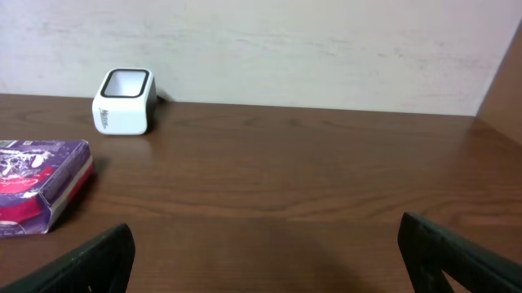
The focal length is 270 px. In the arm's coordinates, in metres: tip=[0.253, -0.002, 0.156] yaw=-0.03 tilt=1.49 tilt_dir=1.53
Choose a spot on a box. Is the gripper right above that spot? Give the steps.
Box: at (46, 167)
Where the gripper would land: below the picture
Offset right in the picture ≈ -0.230 m
Offset up in the picture ≈ 0.173 m
Picture right, in the arm's axes = (cos(yaw), sin(yaw)) = (cos(-0.03), sin(-0.03)) = (1.000, -0.030)
Picture up, in the arm's axes = (-sin(yaw), cos(yaw)) = (0.030, 1.000)
Move = offset right · picture right + offset up · picture up = -0.230 · (1.000, -0.030) + 0.173 · (0.030, 1.000) = (-0.225, 0.180) m
New position = tip + move = (0.253, -0.002) + (-0.225, 0.180) = (0.028, 0.178) m
Length of the move = √((-0.225)² + 0.180²) = 0.288 m
Lined up (within 0.02 m)? 0.288 ≥ 0.02, so no
